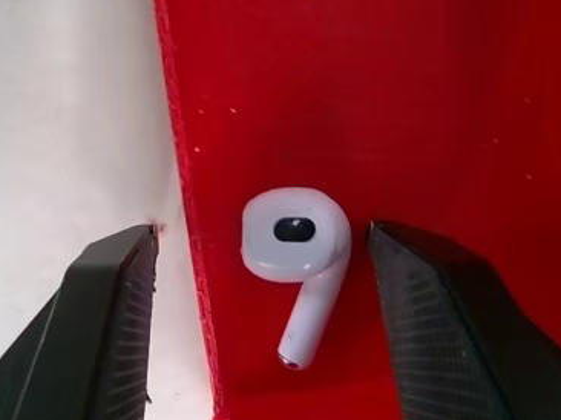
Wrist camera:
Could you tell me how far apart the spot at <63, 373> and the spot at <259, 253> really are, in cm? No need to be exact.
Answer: I get 4 cm.
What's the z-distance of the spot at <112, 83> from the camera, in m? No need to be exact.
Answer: About 0.11 m from the camera.
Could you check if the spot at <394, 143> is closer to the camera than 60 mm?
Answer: No.
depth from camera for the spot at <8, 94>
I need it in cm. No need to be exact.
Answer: 11 cm from the camera.
